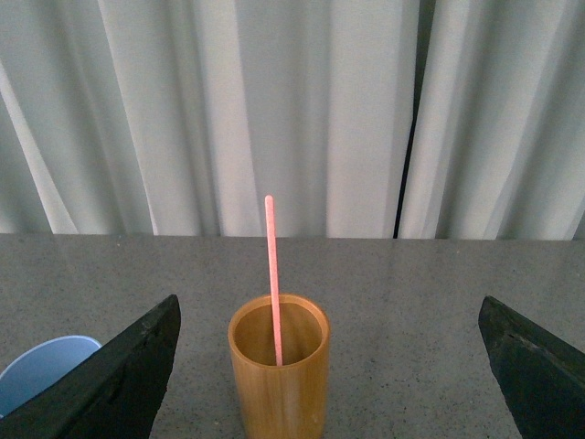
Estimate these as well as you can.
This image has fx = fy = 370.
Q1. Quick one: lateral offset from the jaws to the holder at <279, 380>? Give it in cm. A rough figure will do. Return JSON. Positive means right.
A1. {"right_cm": -2}

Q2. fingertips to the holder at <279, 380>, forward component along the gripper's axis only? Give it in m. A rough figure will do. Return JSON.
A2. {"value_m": 0.09}

